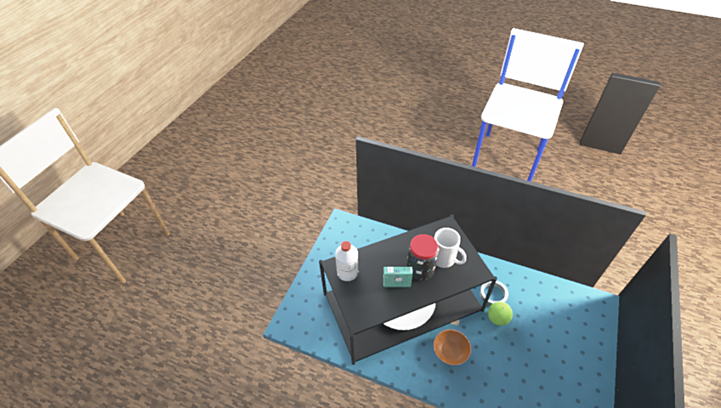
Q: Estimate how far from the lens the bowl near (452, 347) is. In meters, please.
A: 1.52
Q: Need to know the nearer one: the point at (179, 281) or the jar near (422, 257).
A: jar near (422, 257)
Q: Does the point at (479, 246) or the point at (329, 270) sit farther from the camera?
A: point at (479, 246)
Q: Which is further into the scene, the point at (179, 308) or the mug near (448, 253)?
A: point at (179, 308)
